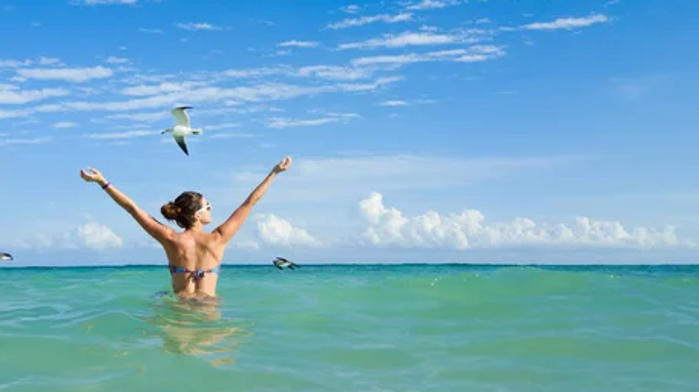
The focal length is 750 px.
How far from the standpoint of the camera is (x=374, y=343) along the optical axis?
761 centimetres

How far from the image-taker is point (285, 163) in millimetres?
8841

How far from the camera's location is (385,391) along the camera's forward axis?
214 inches

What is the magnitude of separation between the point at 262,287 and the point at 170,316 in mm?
8561

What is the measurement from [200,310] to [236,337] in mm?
1439

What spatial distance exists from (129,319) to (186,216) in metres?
1.32

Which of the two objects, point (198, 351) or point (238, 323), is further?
point (238, 323)

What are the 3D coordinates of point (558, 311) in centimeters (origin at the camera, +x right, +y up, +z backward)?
(297, -165, -1097)

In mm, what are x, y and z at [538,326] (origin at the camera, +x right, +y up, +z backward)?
(2212, -1535, -9016)

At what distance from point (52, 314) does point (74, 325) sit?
1641 mm

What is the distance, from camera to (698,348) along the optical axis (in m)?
7.70

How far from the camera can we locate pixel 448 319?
979cm

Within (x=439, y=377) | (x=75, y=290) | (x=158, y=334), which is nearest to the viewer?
(x=439, y=377)

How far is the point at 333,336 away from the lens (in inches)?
319

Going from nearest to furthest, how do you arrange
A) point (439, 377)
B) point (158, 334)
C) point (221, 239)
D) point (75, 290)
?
1. point (439, 377)
2. point (158, 334)
3. point (221, 239)
4. point (75, 290)

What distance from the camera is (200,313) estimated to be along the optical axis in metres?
8.64

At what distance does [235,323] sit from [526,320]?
370cm

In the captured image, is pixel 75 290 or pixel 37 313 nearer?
pixel 37 313

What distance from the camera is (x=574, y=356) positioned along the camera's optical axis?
23.5 ft

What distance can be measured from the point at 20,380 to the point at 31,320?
12.3ft

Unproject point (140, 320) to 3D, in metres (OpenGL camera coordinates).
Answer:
(-2.35, -1.40, -8.38)

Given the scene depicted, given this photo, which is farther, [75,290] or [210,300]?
[75,290]

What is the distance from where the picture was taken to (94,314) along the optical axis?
9347 mm
